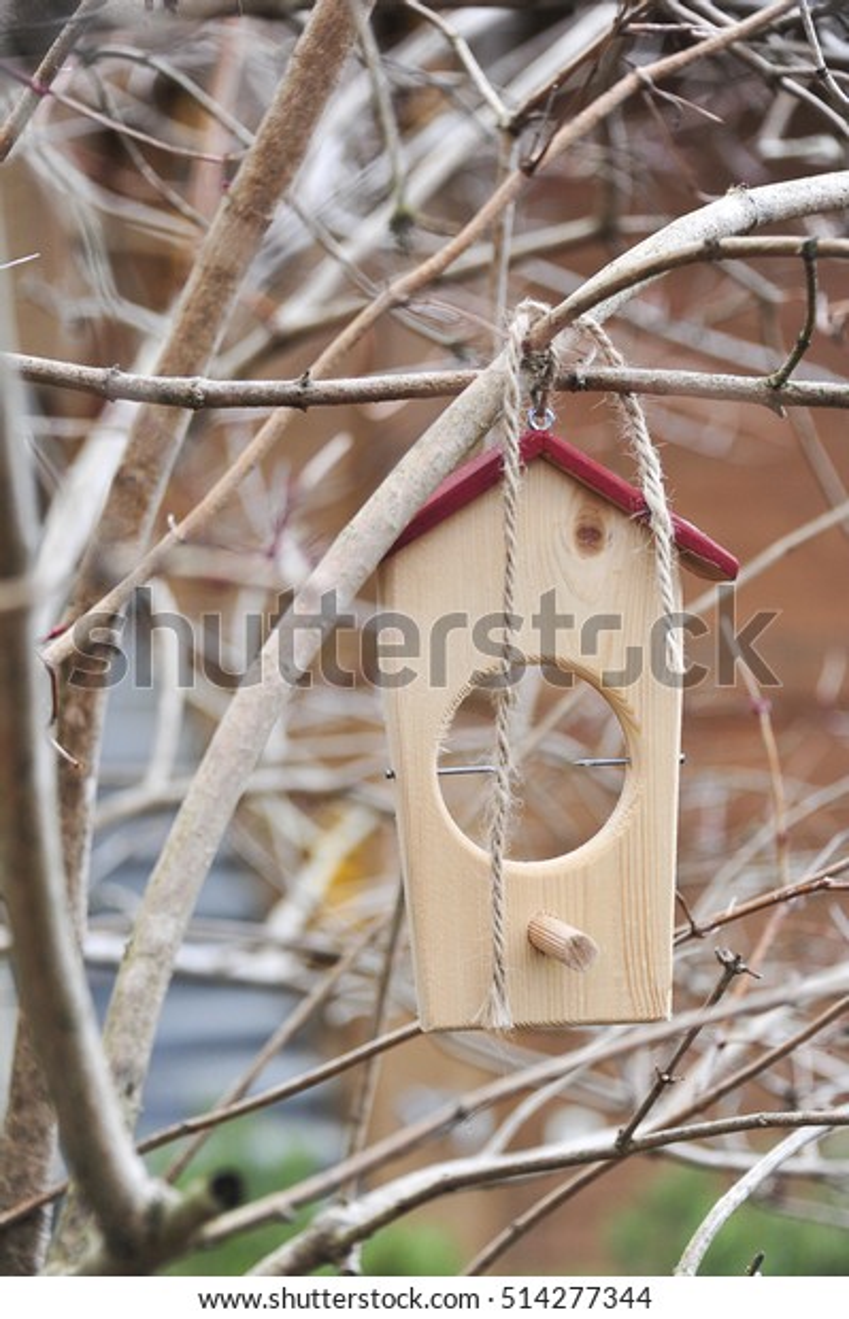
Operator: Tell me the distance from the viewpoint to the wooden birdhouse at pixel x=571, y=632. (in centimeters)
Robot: 73.2 cm
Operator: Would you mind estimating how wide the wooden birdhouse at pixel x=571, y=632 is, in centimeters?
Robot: 8.7 cm
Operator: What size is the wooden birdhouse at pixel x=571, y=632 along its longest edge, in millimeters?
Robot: 180 mm
